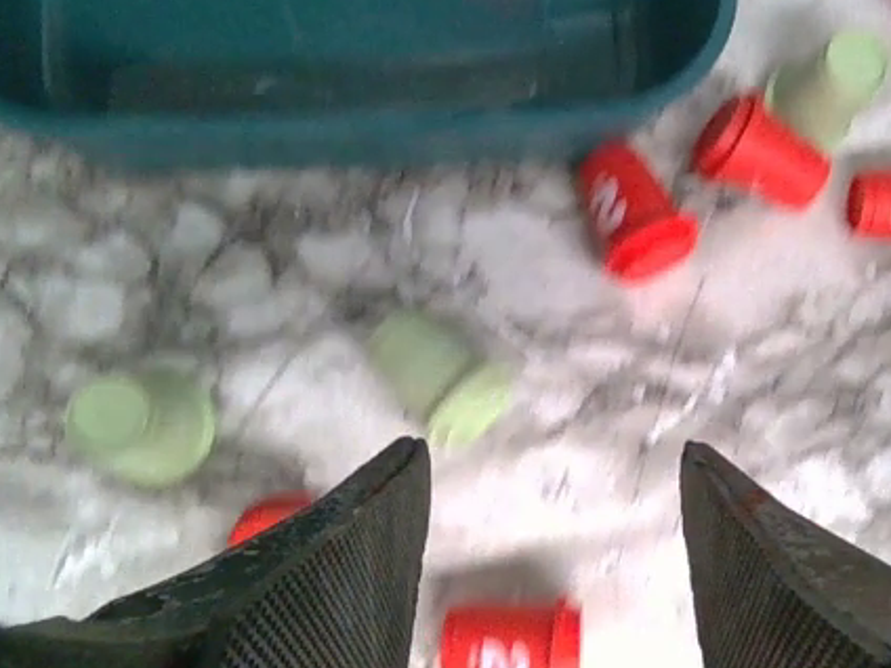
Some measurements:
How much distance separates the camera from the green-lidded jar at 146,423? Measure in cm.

24

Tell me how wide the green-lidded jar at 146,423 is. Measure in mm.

46

